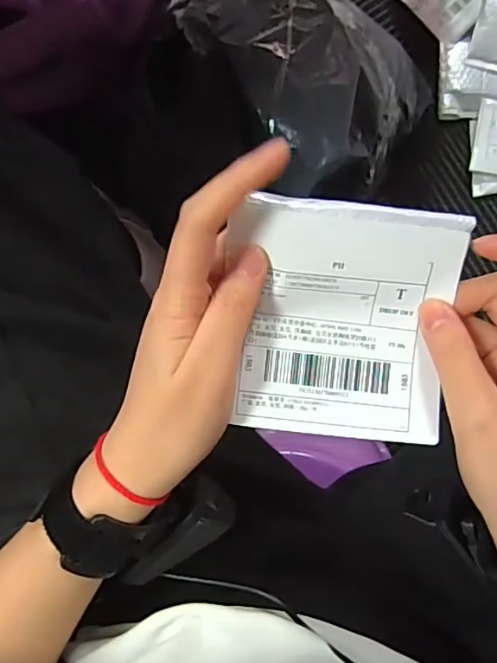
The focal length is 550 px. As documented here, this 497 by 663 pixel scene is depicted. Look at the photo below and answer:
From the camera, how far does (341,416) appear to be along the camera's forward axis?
0.821 ft

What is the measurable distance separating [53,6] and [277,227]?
58.1cm

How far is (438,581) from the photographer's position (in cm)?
35.1

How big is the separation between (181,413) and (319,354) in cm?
7.0

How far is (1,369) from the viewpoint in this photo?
0.318m

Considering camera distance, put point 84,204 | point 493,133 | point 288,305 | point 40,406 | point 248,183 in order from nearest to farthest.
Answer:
point 248,183, point 288,305, point 40,406, point 84,204, point 493,133

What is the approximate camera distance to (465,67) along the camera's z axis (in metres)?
0.818

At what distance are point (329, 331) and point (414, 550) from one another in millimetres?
198

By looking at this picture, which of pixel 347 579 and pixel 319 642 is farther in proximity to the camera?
pixel 347 579

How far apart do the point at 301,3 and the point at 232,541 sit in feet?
1.856

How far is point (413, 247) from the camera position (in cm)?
24.2

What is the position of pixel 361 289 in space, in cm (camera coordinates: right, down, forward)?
(5.1, -1.8, 24.7)

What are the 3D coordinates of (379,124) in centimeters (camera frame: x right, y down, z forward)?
(15.5, -23.7, 65.9)

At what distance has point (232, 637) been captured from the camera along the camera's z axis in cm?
27.9

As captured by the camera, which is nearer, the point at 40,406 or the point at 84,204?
the point at 40,406

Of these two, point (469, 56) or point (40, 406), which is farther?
point (469, 56)

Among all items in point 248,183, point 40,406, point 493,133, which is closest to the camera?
point 248,183

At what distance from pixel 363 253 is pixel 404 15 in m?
0.753

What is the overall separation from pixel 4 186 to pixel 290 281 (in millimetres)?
201

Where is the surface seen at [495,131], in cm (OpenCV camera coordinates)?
(36.0, -28.5, 81.1)

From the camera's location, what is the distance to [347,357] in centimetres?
25.3

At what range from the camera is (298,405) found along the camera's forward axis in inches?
9.89

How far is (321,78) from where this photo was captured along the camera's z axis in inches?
22.38
